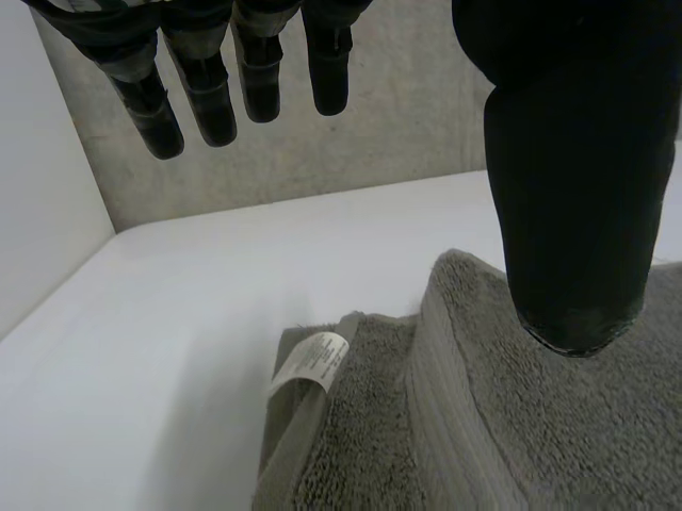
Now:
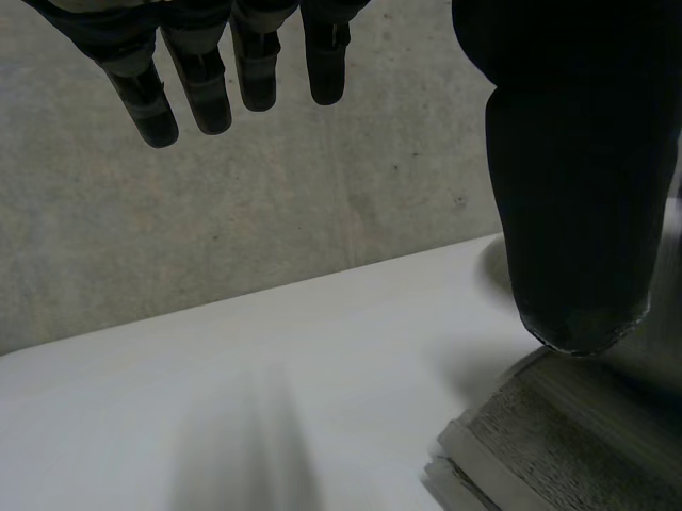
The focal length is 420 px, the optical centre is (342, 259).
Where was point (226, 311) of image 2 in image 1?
[340, 202]
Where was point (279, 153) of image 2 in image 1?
[407, 38]
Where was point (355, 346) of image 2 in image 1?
[487, 238]
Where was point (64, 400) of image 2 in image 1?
[204, 263]
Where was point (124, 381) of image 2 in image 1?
[255, 252]
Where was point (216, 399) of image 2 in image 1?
[351, 272]
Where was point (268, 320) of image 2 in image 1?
[386, 212]
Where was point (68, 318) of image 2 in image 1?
[192, 198]
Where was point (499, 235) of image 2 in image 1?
hidden
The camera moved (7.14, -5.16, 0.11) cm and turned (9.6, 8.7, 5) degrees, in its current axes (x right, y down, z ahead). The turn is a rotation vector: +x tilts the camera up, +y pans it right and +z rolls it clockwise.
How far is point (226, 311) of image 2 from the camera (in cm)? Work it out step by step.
Same point in image 1: (340, 202)
Lens distortion: small
Without the rotation = (340, 202) rotated by (-9.6, -8.7, -5) degrees = (274, 276)
Disparity in x = 274 - 226 = 48 px
Pixels from centre = 274 - 342 = -68 px
Depth = (focal length · move right - pixels from centre · move ahead) / disparity = (420 · 7.14 - (-68) · 0.11) / 48 = (2998.8 - (-7.48)) / 48 = 3006.28 / 48 = 62.6 cm
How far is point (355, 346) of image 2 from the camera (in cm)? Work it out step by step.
Same point in image 1: (487, 238)
Lens distortion: small
Without the rotation = (487, 238) rotated by (-9.6, -8.7, -5) degrees = (420, 299)
Disparity in x = 420 - 355 = 65 px
Pixels from centre = 420 - 342 = 78 px
Depth = (focal length · move right - pixels from centre · move ahead) / disparity = (420 · 7.14 - 78 · 0.11) / 65 = (2998.8 - 8.58) / 65 = 2990.22 / 65 = 46.0 cm
